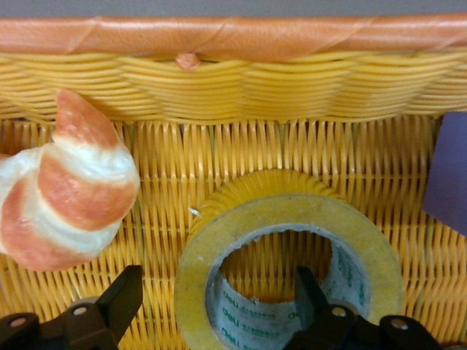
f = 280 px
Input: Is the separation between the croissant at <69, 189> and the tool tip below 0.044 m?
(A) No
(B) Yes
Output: A
